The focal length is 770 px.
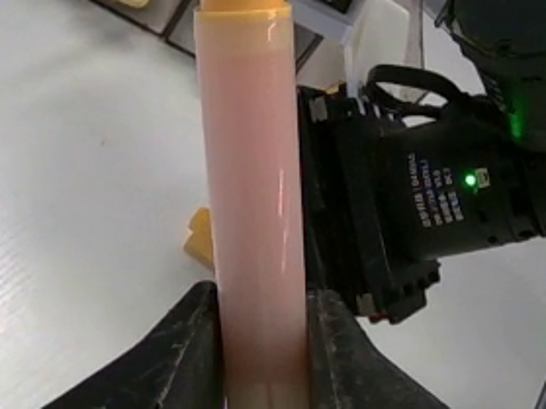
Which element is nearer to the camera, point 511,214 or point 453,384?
point 511,214

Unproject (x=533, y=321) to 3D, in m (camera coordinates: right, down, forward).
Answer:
(0.177, 0.080, 0.514)

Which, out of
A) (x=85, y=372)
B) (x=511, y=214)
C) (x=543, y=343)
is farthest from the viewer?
(x=543, y=343)

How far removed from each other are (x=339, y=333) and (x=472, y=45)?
14.4cm

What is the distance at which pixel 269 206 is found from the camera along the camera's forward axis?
121 millimetres

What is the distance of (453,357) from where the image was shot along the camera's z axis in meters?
0.454

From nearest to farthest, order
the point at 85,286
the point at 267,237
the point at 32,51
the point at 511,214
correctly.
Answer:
the point at 267,237
the point at 511,214
the point at 85,286
the point at 32,51

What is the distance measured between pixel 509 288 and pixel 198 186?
9.27 inches

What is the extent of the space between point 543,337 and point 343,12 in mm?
295

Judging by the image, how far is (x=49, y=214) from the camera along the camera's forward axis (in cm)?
36.8

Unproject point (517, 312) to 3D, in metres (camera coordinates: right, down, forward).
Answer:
(0.165, 0.073, 0.510)

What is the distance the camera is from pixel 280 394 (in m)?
0.129

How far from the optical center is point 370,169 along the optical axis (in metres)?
0.299

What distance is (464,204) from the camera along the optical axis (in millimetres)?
291

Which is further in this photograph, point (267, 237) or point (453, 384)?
point (453, 384)

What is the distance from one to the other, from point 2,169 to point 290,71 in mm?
282

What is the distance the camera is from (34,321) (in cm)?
33.2

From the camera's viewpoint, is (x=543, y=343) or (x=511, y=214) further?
(x=543, y=343)

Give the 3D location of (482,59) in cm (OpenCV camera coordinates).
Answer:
(6.3, -4.4, 22.9)

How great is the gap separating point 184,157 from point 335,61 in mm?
117

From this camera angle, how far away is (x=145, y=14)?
471 mm

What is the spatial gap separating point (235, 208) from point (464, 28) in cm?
14.0

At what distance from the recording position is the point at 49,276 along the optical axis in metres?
0.349
